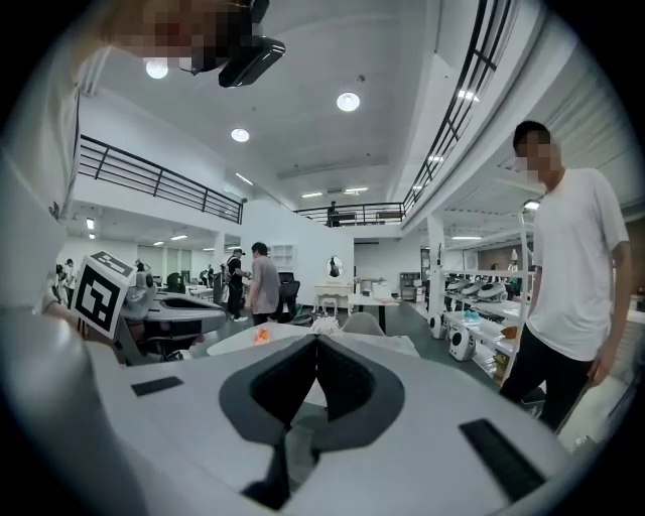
Question: Work out how far the point at (311, 254) is from the camera's viewpoint. (in m) Leave out the unit.
Answer: 4.37

Question: please estimate depth for the point at (372, 125)
(in m) Leave out the unit.
Answer: 3.93

Question: Is the separation between the point at (378, 328) and the camera under 2 metres?
Answer: Yep

